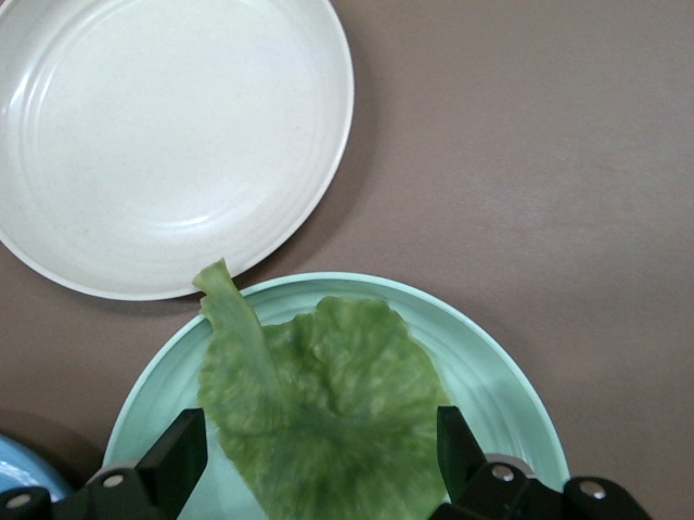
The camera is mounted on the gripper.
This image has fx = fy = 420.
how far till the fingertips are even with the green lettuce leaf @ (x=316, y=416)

1 in

